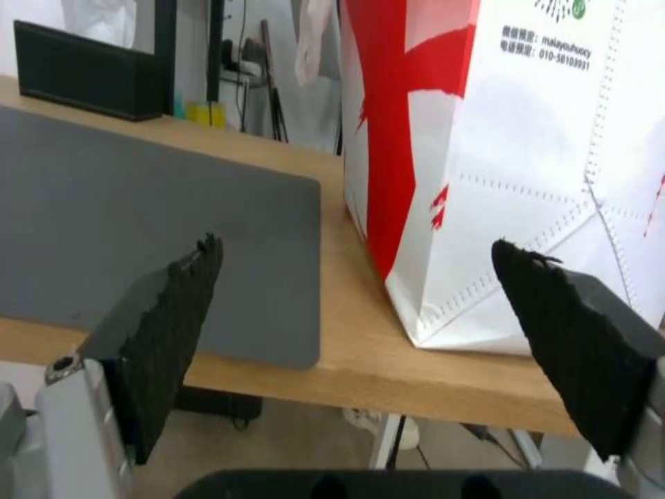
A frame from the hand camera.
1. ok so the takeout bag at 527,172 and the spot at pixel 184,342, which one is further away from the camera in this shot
takeout bag at 527,172
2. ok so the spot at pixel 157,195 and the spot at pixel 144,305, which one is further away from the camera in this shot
spot at pixel 157,195
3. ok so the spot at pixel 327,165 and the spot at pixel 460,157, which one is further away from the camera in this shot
spot at pixel 327,165
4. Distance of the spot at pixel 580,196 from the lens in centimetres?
21.7
